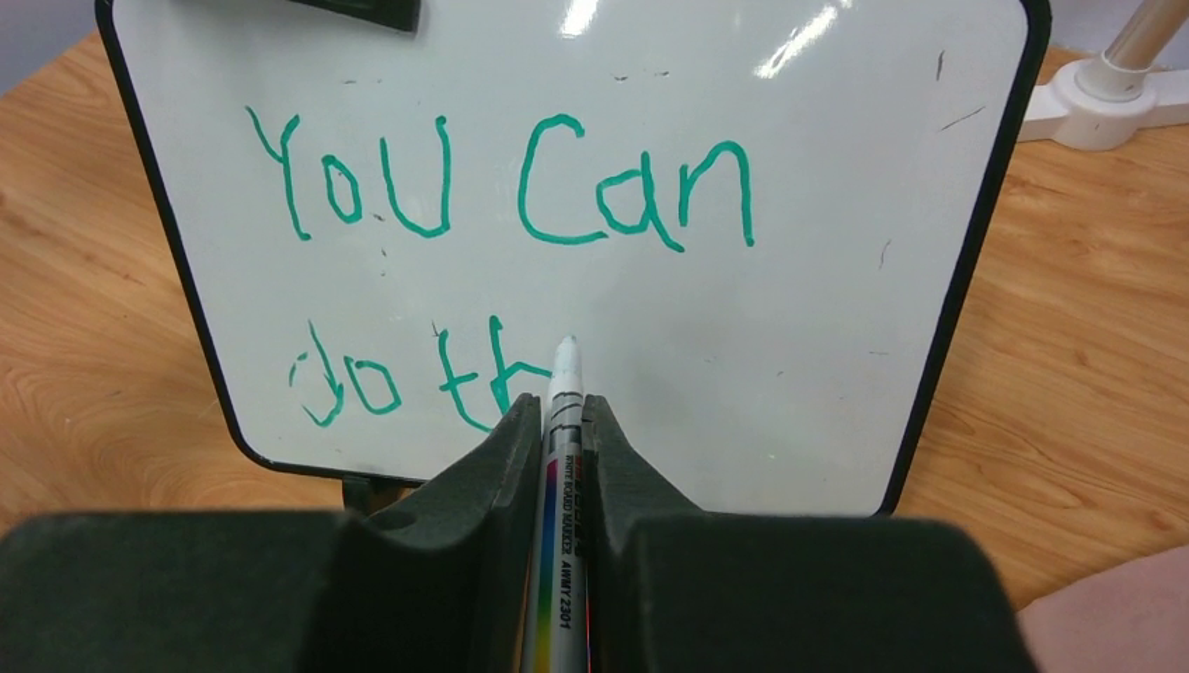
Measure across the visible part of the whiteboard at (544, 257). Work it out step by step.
Real size ≈ 31.8 cm
Endpoints: (175, 257), (975, 257)
Apparent size = 975 − 175 = 800 px
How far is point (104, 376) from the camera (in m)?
0.356
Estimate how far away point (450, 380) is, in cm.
27.0
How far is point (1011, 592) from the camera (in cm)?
26.1
